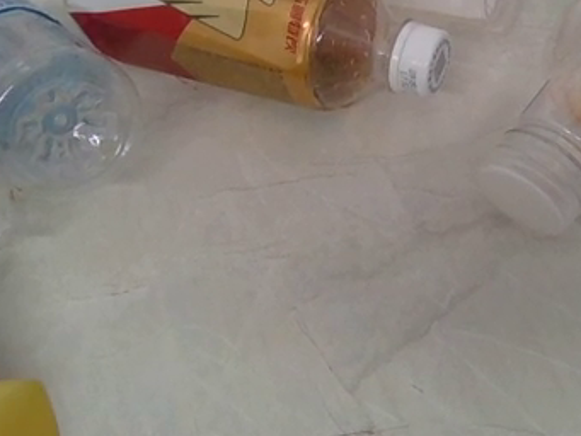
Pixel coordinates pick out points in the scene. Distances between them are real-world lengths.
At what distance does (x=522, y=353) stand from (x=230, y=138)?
0.548ft

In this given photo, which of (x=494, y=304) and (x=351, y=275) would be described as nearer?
(x=494, y=304)

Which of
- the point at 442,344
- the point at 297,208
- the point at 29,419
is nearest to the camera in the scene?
the point at 29,419

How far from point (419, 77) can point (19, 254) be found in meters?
0.203

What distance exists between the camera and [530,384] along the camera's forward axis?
24.1cm

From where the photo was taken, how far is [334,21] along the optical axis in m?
0.271

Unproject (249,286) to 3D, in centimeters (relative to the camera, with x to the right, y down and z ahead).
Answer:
(-1.6, 2.9, 29.1)

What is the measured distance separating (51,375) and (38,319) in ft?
0.091

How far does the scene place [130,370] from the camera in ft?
0.950

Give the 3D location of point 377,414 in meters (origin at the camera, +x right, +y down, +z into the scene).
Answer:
(0.033, 0.073, 0.253)

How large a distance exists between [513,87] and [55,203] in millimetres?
226

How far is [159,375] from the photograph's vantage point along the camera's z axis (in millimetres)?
285

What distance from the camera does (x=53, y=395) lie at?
294 mm

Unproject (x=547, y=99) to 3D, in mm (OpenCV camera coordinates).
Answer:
(98, -45, 242)

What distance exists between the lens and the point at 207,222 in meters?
0.311

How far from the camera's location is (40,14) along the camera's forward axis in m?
0.322

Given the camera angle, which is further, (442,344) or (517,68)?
(517,68)

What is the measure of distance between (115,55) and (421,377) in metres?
0.218

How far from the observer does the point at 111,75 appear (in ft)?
0.961

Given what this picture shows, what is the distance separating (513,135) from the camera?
238mm

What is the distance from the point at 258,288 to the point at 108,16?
0.472ft

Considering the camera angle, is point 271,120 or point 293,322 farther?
point 271,120

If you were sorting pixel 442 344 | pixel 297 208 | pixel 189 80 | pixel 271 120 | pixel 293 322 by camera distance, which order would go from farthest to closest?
pixel 189 80 → pixel 271 120 → pixel 297 208 → pixel 293 322 → pixel 442 344
